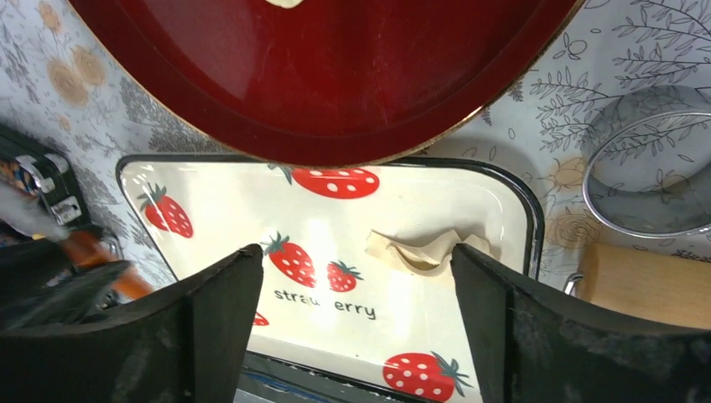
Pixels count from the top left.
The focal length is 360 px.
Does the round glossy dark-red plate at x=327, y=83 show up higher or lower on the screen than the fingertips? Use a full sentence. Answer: In the shot, the round glossy dark-red plate at x=327, y=83 appears higher than the fingertips.
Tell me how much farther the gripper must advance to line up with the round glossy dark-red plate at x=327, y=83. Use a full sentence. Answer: Counting only the direction the gripper points, the round glossy dark-red plate at x=327, y=83 is ahead of the jaw tips by 10.9 cm.
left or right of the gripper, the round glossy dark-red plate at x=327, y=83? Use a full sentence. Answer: With the gripper as reference, the round glossy dark-red plate at x=327, y=83 sits to the left.
